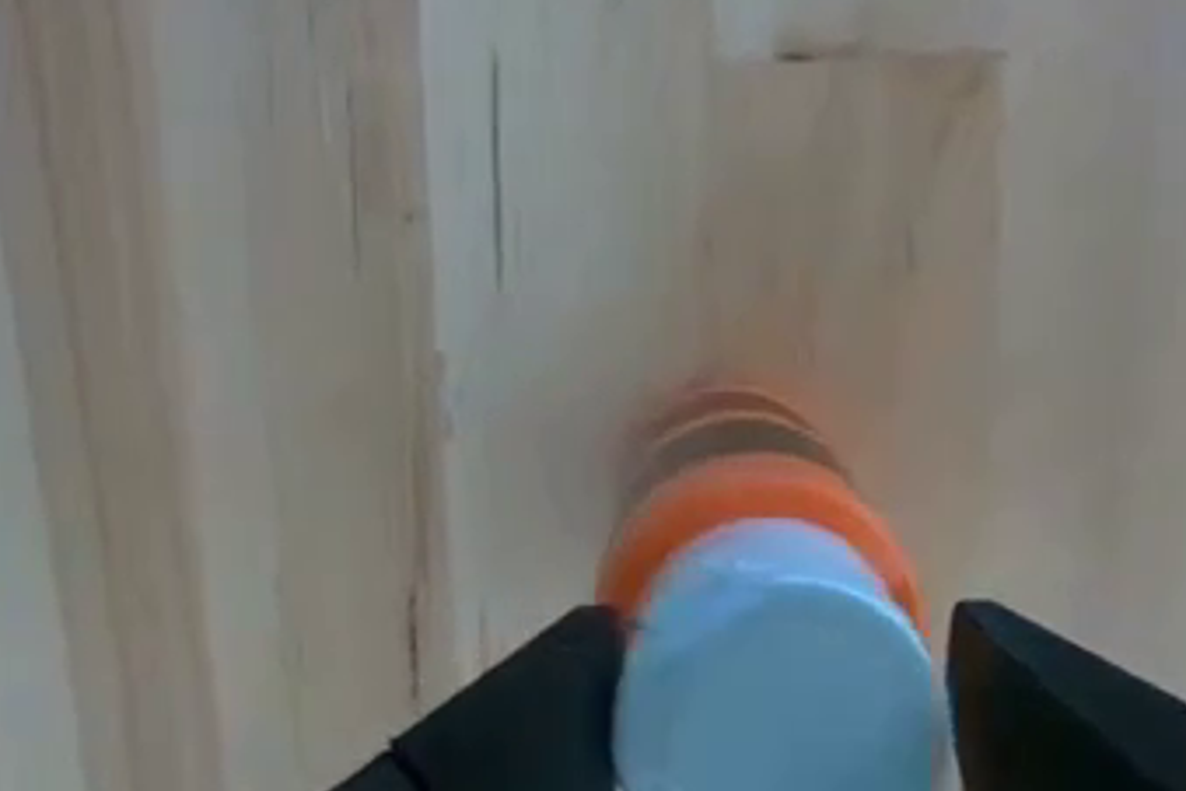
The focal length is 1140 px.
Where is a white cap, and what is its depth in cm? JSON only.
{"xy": [781, 715], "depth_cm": 9.1}
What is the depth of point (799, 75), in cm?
17.6
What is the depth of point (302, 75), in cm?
18.1
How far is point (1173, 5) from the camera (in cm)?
17.0
